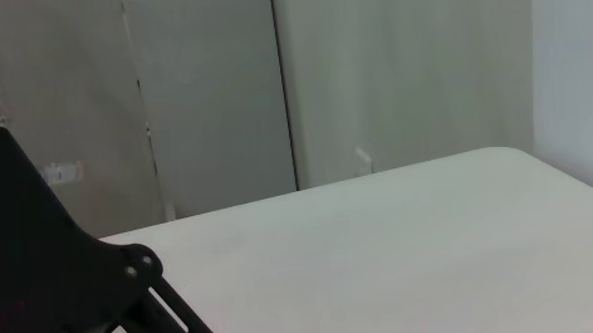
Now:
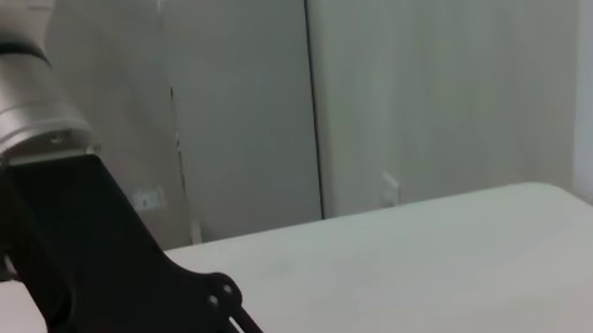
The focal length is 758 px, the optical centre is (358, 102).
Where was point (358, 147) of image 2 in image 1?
[329, 123]
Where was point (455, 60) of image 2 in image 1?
[418, 30]
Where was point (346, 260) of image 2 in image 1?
[301, 232]
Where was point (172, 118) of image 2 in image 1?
[140, 102]
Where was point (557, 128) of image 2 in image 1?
[519, 93]
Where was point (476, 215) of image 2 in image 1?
[434, 181]
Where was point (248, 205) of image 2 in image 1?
[221, 186]
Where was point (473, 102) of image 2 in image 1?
[437, 71]
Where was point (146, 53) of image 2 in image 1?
[109, 36]
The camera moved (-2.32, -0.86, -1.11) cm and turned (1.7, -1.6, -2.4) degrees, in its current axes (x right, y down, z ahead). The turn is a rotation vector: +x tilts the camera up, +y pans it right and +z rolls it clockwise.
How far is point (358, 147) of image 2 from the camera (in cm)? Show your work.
Same point in image 1: (329, 123)
Lens distortion: small
With the camera's turn undone = (329, 123) rotated by (-1.7, 1.6, 2.4) degrees = (349, 145)
Shift in x = 349 - 358 = -9 px, too small to triangulate
Estimated depth ~ 188.4 cm
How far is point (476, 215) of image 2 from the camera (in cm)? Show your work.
Same point in image 1: (434, 181)
Lens distortion: small
With the camera's turn undone = (434, 181) rotated by (-1.7, 1.6, 2.4) degrees = (452, 208)
Shift in x = 452 - 476 = -24 px
Pixels from centre = 452 - 358 = 94 px
Depth = (focal length * move right - pixels from centre * move ahead) / shift = (758 * (-2.32) - 94 * (-1.11)) / (-24) = (-1758.56 - (-104.34)) / (-24) = -1654.22 / (-24) = 68.9 cm
